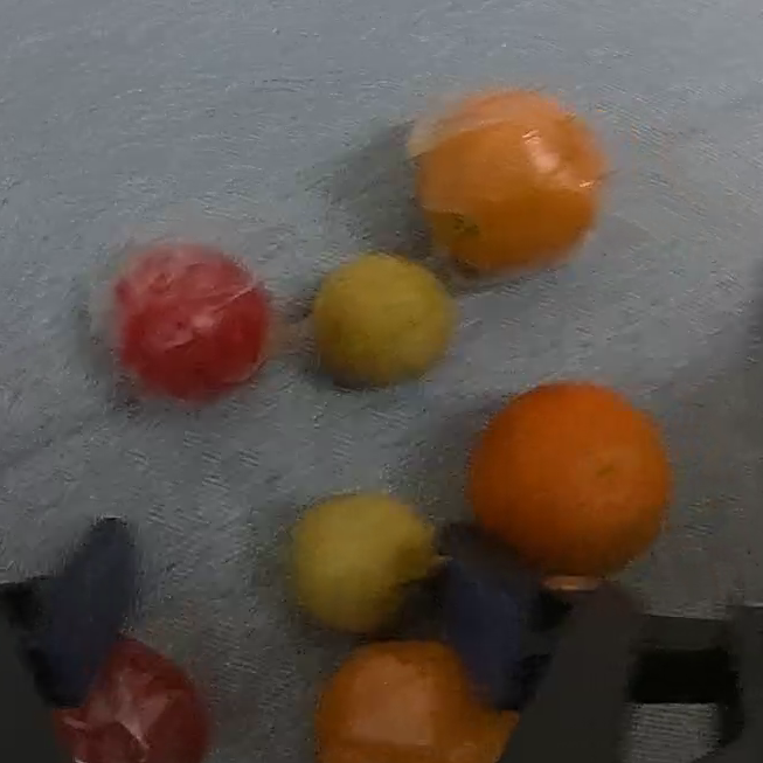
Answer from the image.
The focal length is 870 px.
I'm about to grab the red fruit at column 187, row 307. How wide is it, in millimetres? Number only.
28
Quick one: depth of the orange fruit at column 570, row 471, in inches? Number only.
5.5
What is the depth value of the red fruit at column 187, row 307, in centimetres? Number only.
15.3
